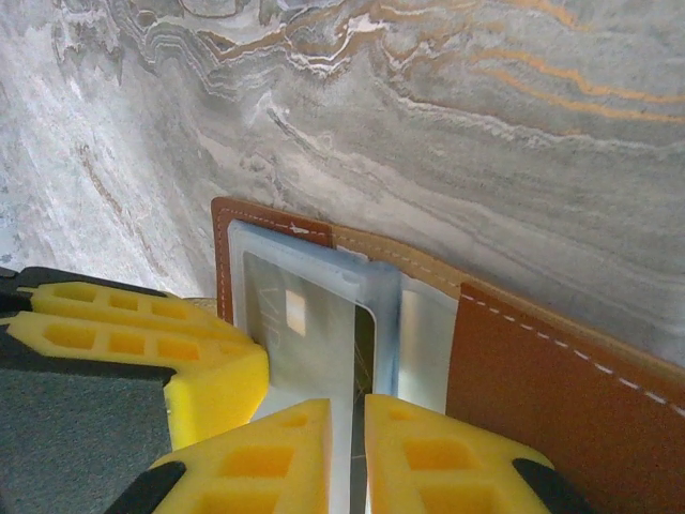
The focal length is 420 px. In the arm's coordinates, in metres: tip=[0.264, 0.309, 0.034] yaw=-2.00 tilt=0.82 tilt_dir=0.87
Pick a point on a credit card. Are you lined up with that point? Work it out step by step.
Credit card: at (305, 320)
Spot straight below the gripper: (357, 410)
Gap right in the picture ≈ -0.019 m
Gap up in the picture ≈ 0.017 m
Picture right, in the arm's axes = (cos(yaw), sin(yaw)) = (cos(-2.00), sin(-2.00)) = (-0.416, -0.909)
Picture up, in the arm's axes = (-sin(yaw), cos(yaw)) = (0.909, -0.416)
Move = gap right × picture right + gap up × picture up = -0.019 × (-0.416, -0.909) + 0.017 × (0.909, -0.416) = (0.023, 0.010) m
Target = tip + move = (0.264, 0.309) + (0.023, 0.010) = (0.287, 0.319) m
Distance to move = √(0.023² + 0.010²) = 0.025 m
Lined up (within 0.02 m)? 0.025 ≥ 0.02, so no
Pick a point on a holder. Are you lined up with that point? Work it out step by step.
Holder: at (535, 343)
Spot straight below the gripper: (357, 410)
Gap right in the picture ≈ 0.035 m
Gap up in the picture ≈ 0.026 m
Picture right, in the arm's axes = (cos(yaw), sin(yaw)) = (cos(-2.00), sin(-2.00)) = (-0.416, -0.909)
Picture up, in the arm's axes = (-sin(yaw), cos(yaw)) = (0.909, -0.416)
Move = gap right × picture right + gap up × picture up = 0.035 × (-0.416, -0.909) + 0.026 × (0.909, -0.416) = (0.009, -0.043) m
Target = tip + move = (0.264, 0.309) + (0.009, -0.043) = (0.273, 0.266) m
Distance to move = √(0.009² + (-0.043)²) = 0.044 m
Lined up (within 0.02 m)? 0.044 ≥ 0.02, so no
